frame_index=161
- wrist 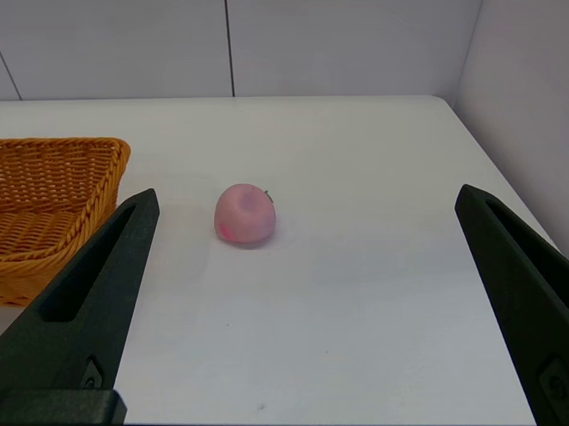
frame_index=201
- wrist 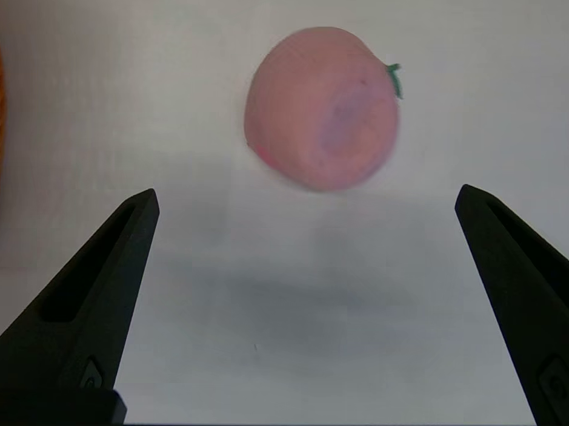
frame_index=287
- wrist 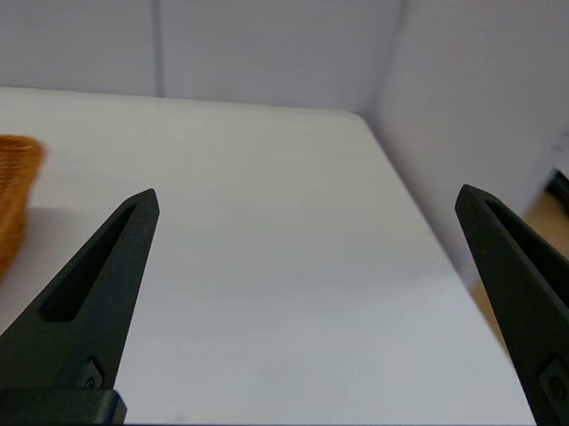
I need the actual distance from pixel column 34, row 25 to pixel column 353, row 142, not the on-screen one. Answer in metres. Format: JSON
{"estimate_m": 0.509}
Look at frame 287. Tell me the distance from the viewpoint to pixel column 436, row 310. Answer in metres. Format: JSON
{"estimate_m": 0.381}
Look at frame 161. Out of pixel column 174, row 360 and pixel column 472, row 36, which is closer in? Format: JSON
{"estimate": "pixel column 174, row 360"}
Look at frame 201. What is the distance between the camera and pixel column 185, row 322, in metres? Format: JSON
{"estimate_m": 0.226}
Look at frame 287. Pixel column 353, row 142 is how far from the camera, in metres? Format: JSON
{"estimate_m": 0.621}
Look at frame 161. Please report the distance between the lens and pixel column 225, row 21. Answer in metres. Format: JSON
{"estimate_m": 0.592}
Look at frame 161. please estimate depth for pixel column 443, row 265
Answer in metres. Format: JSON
{"estimate_m": 0.367}
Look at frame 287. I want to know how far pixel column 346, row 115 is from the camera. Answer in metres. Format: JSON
{"estimate_m": 0.692}
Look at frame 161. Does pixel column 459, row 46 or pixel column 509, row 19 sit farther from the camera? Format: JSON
{"estimate": "pixel column 459, row 46"}
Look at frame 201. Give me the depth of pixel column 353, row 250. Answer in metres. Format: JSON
{"estimate_m": 0.234}
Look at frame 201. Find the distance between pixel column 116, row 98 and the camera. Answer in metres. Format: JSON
{"estimate_m": 0.200}
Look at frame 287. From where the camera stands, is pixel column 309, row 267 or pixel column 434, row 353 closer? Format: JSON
{"estimate": "pixel column 434, row 353"}
